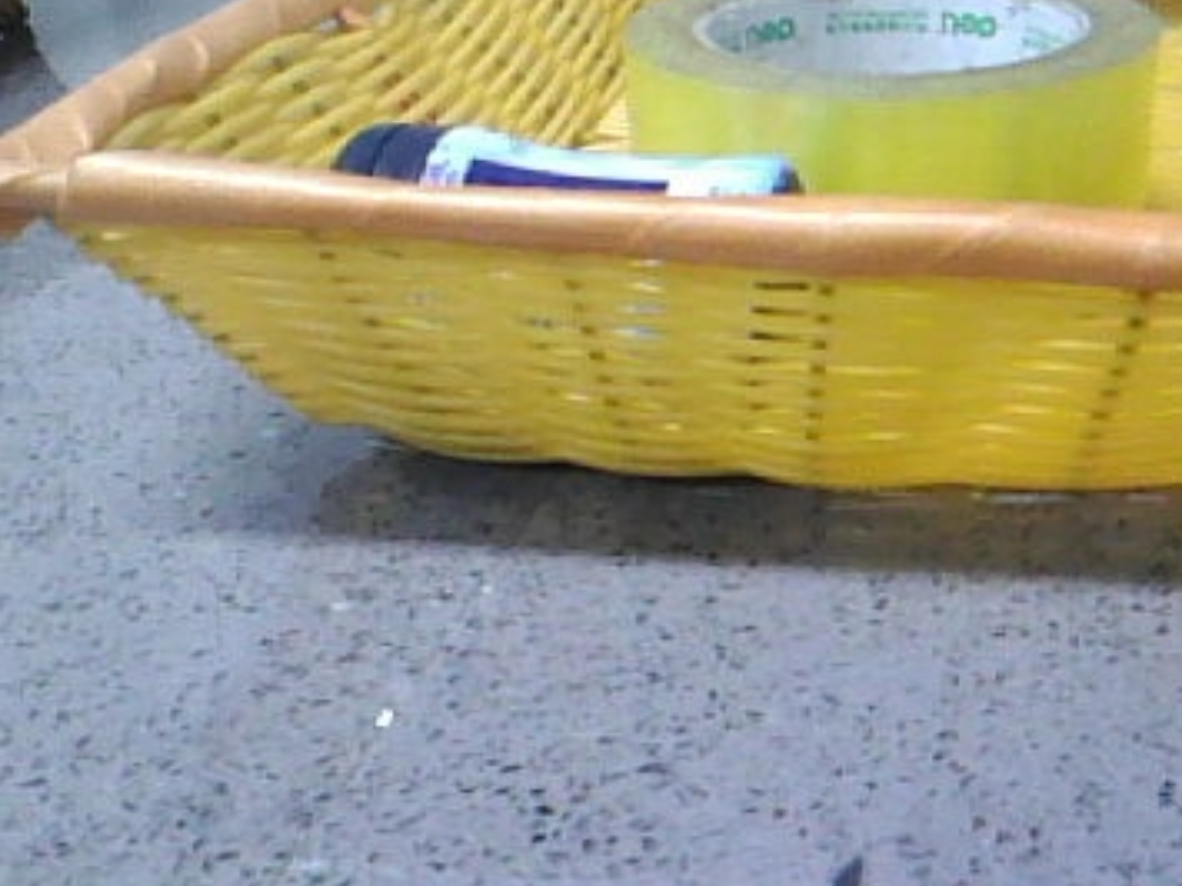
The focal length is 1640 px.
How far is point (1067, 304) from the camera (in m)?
0.238
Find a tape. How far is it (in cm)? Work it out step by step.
Location: (927, 84)
Endpoints: (625, 69), (1151, 92)
Size in the image = √((1151 − 625)² + (92 − 69)²) = 527 px
Real size ≈ 10.3 cm
Depth = focal length × real size ÷ size in the image = 1640 × 10.3 ÷ 527 = 32.1 cm
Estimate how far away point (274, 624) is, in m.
0.264
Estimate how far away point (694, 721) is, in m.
0.240
